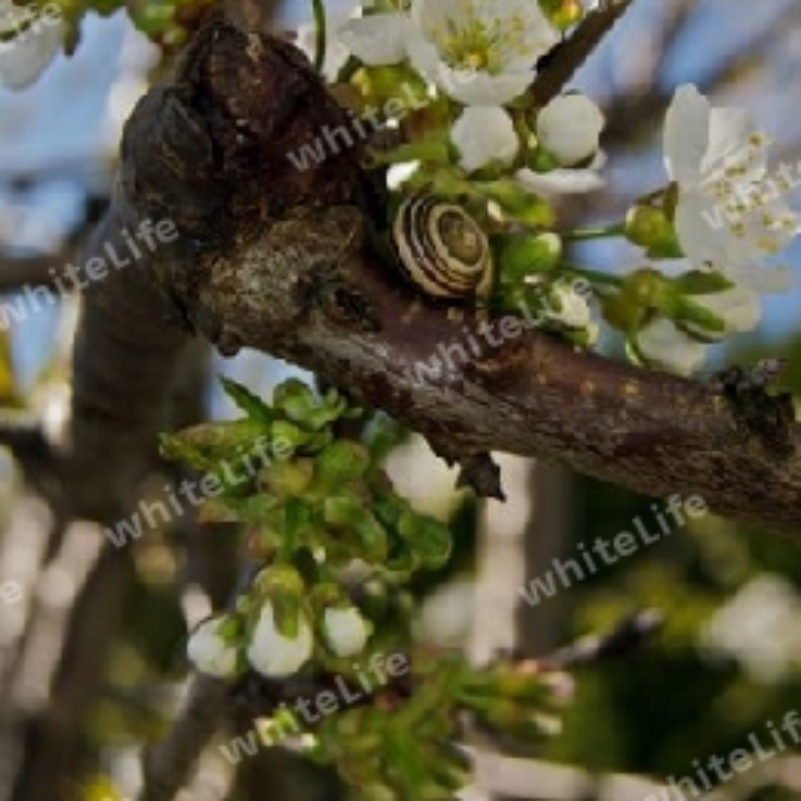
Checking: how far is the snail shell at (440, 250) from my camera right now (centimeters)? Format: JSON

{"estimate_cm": 34.1}

